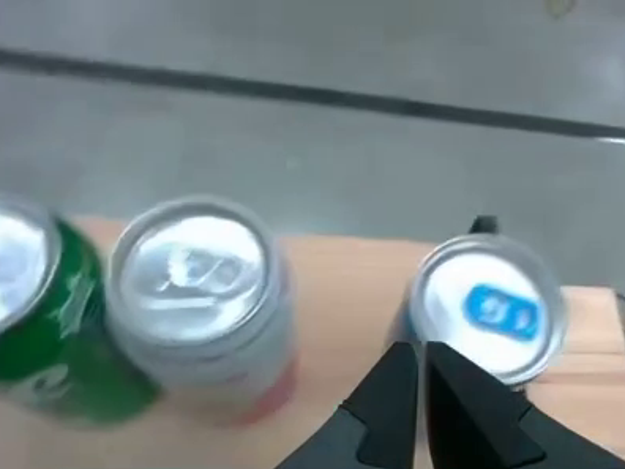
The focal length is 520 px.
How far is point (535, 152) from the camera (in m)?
1.70
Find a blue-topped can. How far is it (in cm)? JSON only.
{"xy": [483, 307], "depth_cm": 16.5}
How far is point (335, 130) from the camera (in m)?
1.61
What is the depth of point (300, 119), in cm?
160.9
